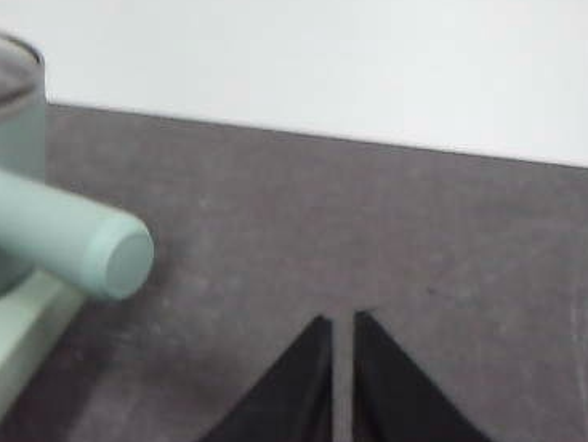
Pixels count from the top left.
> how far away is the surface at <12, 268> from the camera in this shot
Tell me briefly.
330 mm from the camera.
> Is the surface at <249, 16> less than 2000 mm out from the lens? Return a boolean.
true
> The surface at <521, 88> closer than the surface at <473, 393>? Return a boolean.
false
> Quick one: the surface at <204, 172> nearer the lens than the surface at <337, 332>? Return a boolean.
false
